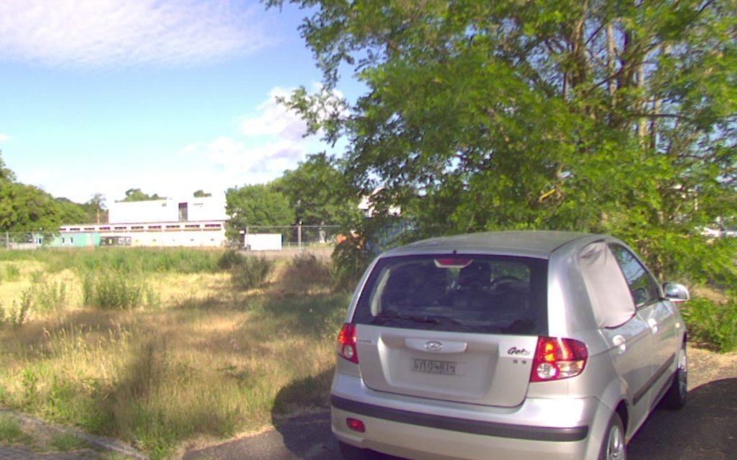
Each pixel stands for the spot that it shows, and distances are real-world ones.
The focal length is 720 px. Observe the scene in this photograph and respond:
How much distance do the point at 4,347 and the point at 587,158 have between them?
8.15 metres

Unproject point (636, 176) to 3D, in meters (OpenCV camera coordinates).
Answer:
(2.62, -0.52, 7.56)

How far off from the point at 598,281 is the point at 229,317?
8.64m

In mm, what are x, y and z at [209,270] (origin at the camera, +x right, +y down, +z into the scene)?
(-5056, 1245, 22261)

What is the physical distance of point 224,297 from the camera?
643 inches

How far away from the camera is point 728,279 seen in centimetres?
1001

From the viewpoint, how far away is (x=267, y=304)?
1313 cm

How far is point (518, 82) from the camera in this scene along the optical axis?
8.11 meters

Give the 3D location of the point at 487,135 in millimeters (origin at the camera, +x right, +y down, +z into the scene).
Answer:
(1265, -1008, 8041)

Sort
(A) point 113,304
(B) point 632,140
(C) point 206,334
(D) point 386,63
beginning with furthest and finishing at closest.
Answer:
(A) point 113,304 > (C) point 206,334 > (B) point 632,140 > (D) point 386,63

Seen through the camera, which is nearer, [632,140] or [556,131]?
[556,131]

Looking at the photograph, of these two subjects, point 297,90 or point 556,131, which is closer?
point 556,131

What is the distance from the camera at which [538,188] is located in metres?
9.10

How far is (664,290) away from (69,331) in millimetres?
8357

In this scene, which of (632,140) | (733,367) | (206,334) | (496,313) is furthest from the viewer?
(206,334)

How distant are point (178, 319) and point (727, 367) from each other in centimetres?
766

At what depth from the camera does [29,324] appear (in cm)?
1136

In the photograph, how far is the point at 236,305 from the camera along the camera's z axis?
1405cm

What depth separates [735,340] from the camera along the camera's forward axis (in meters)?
8.54

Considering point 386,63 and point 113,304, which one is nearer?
point 386,63

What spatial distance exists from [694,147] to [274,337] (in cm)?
933

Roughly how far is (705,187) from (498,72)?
9.09 ft

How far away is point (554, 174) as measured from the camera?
30.7 ft
